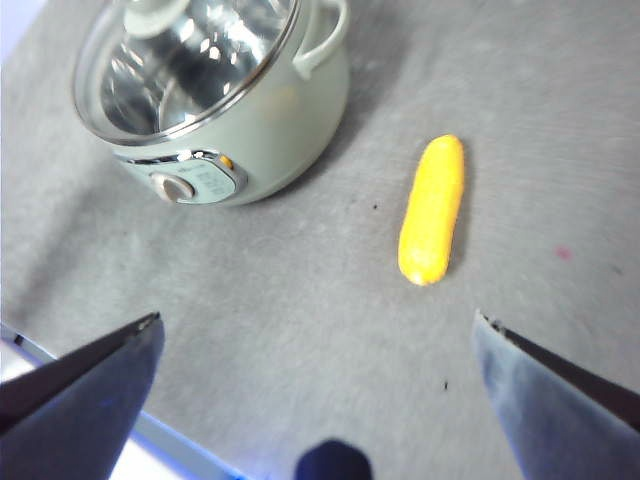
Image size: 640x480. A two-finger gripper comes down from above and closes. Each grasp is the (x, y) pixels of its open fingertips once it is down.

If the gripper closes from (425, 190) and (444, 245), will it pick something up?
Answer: No

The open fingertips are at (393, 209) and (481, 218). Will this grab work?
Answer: Yes

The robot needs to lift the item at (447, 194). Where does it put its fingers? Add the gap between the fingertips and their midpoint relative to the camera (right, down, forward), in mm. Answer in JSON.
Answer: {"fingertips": [[400, 208], [473, 214]], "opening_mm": 62, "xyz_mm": [92, -23, 386]}

